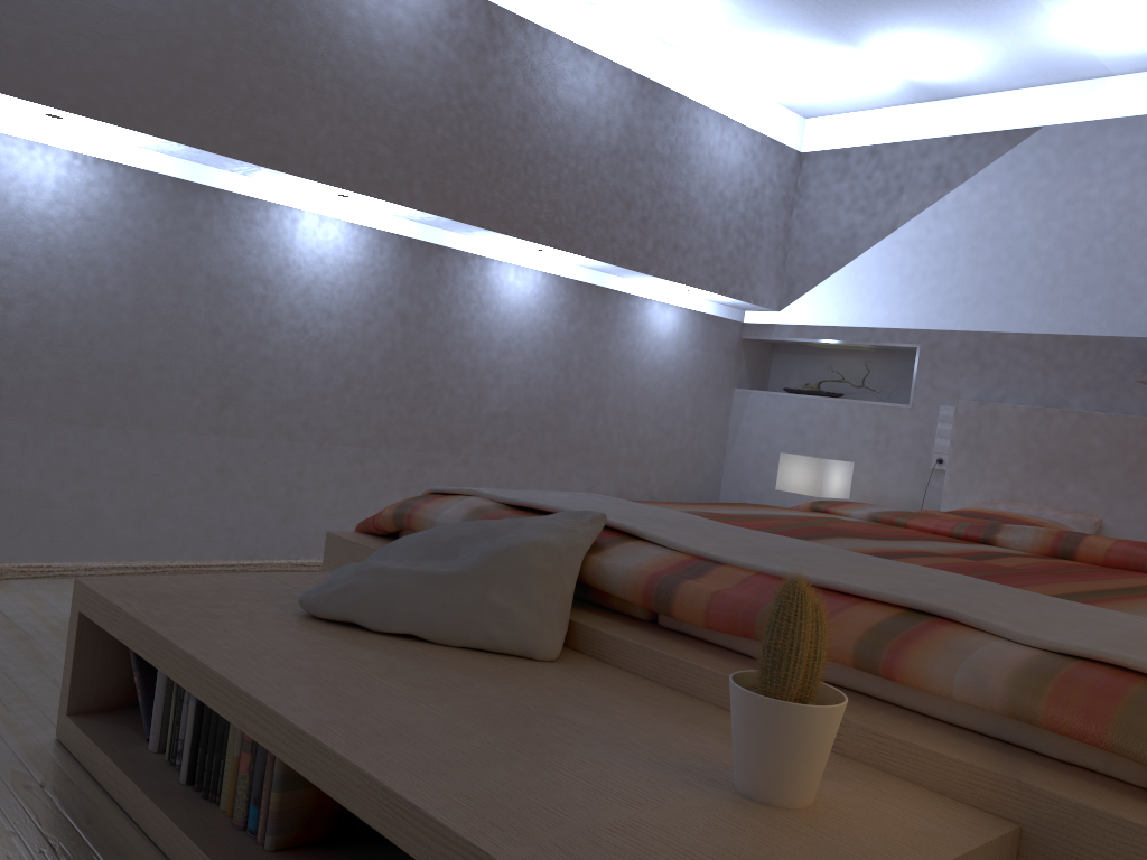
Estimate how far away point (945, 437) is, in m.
4.461
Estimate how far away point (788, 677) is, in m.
1.149
